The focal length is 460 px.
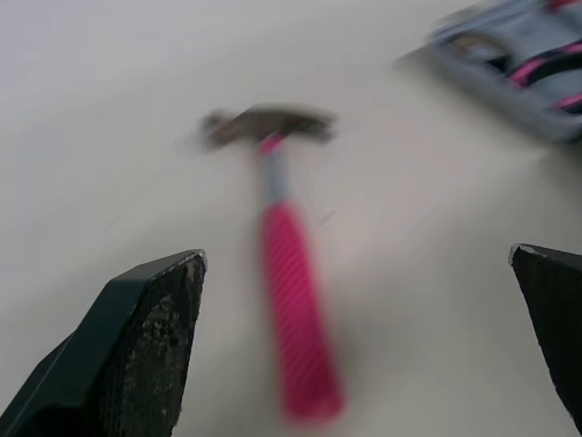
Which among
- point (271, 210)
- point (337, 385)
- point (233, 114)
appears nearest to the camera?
point (337, 385)

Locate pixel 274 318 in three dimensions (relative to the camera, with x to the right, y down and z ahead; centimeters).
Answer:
(-0.7, 4.2, 19.1)

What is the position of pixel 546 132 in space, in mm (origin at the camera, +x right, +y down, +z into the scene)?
(150, -51, 254)

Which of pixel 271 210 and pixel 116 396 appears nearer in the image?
pixel 116 396

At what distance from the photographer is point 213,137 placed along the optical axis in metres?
0.263

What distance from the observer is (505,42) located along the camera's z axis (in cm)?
31.3

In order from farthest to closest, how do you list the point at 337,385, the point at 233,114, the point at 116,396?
the point at 233,114 > the point at 337,385 > the point at 116,396

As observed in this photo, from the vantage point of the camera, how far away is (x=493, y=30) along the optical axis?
1.075 feet

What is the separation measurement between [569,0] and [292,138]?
0.259 meters

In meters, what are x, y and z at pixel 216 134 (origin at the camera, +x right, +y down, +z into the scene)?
(-0.043, -0.048, 0.262)

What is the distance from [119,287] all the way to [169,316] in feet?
0.038

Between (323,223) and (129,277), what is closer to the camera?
(129,277)

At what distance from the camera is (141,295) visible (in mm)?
72

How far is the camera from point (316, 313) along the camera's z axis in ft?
0.600

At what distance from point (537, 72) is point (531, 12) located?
9.8 centimetres

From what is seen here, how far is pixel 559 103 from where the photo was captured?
260 mm

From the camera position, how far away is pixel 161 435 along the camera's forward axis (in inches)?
2.96

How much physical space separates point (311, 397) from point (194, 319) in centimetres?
7.7

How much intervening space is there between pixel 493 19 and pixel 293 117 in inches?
7.56

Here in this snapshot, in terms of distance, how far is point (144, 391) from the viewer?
7.0 centimetres

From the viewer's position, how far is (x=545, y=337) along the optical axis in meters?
0.087

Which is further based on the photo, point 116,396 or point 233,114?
point 233,114

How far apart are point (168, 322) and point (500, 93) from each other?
10.26 inches
